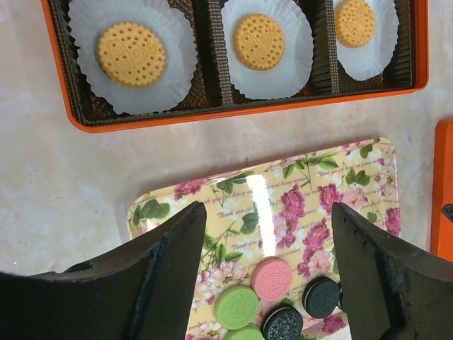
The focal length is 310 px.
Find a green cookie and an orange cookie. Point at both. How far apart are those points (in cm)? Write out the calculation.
Green cookie: pixel (236, 304), depth ≈ 29.9 cm
Orange cookie: pixel (130, 46), depth ≈ 23.0 cm
Offset across the image ≈ 23.8 cm
Depth offset = 29.9 - 23.0 = 6.9 cm
Total distance = √(offset across the image² + depth offset²) = √(23.8² + 6.9²) = 24.8 cm
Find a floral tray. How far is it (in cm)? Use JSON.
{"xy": [267, 201], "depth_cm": 31.0}
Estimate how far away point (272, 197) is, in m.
0.312
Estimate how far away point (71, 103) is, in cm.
18.6
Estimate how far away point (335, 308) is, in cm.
36.7
